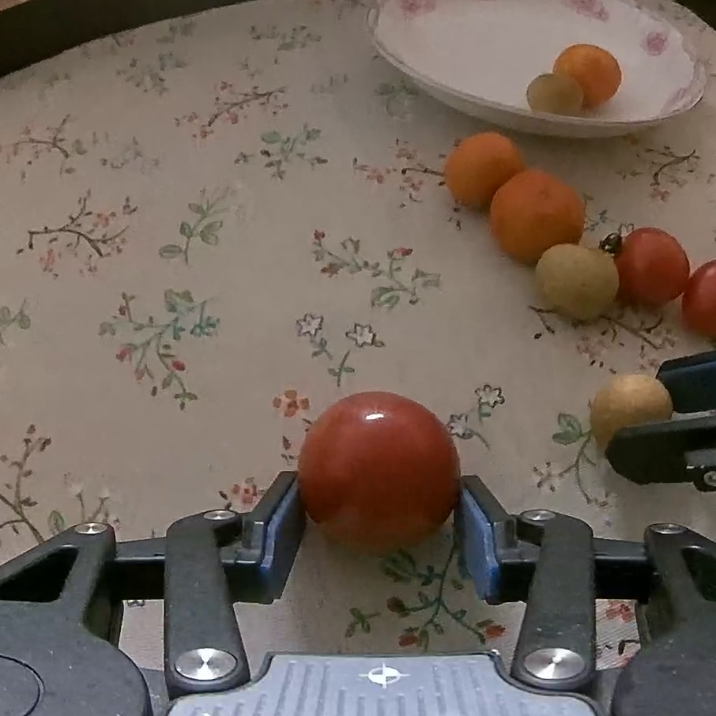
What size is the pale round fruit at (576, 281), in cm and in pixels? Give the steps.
Real span ~ 2.7 cm
Edges: (576, 243), (576, 321)
Apparent span = 321 - 243 = 78 px
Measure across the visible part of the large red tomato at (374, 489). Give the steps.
Real span ~ 3.7 cm
Edges: (355, 547), (405, 397)
Apparent span = sqrt((405 - 355)**2 + (547 - 397)**2) = 158 px
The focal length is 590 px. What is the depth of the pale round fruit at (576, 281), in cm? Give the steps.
Distance = focal length * real span / apparent span = 590 * 2.7 / 78 = 20.4 cm
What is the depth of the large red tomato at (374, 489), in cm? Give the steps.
Distance = focal length * real span / apparent span = 590 * 3.7 / 158 = 13.8 cm
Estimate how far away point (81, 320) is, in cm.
20.6
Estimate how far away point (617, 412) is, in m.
0.165
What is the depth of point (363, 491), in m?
0.128
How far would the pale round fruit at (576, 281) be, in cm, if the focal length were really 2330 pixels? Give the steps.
Distance = focal length * real span / apparent span = 2330 * 2.7 / 78 = 80.7 cm
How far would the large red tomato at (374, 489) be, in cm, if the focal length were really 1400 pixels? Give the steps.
Distance = focal length * real span / apparent span = 1400 * 3.7 / 158 = 32.8 cm
